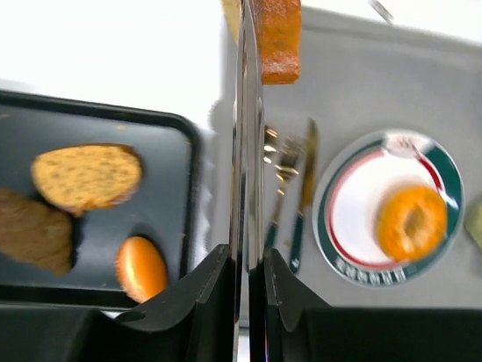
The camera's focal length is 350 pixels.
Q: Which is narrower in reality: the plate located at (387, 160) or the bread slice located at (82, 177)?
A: the bread slice
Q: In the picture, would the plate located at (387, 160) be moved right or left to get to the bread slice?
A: left
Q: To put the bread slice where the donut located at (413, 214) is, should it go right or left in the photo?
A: right
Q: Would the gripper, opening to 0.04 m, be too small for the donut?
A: yep
